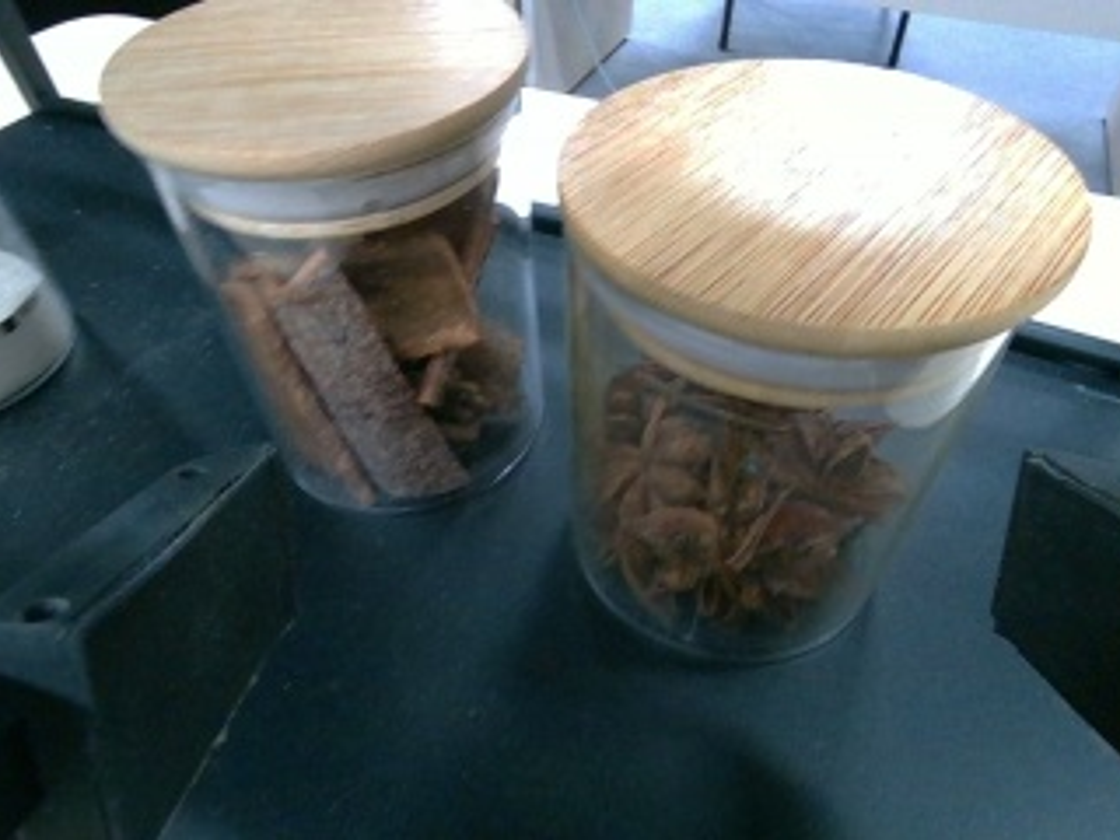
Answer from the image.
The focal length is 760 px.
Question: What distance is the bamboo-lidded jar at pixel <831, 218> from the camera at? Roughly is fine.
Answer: 9cm.

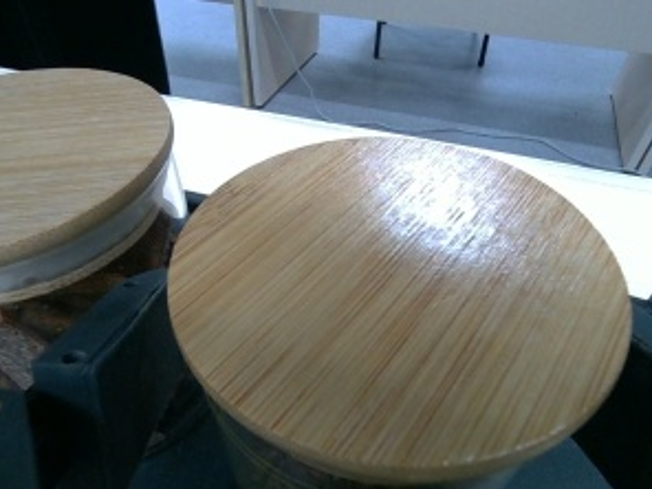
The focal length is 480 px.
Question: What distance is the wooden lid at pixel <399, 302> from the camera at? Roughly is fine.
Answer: 6cm.

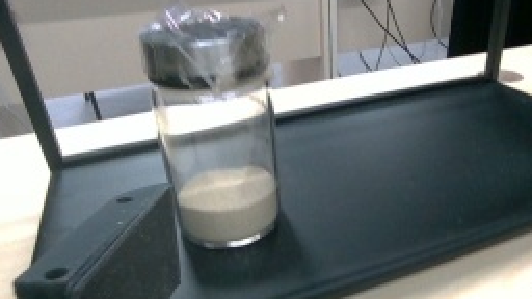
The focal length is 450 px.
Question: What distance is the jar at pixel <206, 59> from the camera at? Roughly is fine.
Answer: 19cm.

